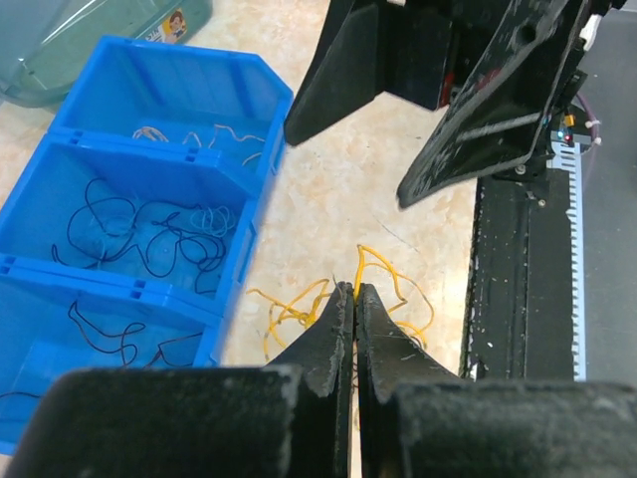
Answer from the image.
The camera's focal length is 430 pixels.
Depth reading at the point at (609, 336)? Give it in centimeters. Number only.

45.5

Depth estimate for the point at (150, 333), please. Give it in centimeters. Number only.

50.7

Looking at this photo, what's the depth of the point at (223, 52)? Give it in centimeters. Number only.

52.9

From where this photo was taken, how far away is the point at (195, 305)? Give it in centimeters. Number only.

43.1

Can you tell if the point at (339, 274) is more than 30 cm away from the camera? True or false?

true

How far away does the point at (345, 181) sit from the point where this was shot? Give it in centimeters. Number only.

57.1

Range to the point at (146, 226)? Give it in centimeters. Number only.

56.6

